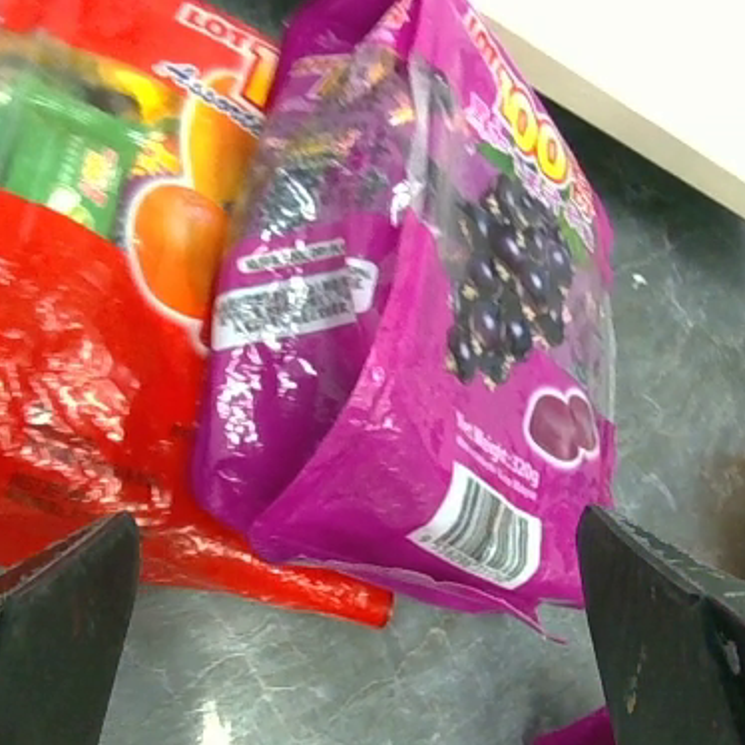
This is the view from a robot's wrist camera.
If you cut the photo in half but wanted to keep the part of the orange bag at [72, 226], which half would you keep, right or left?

left

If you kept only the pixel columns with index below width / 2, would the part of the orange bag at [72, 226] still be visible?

yes

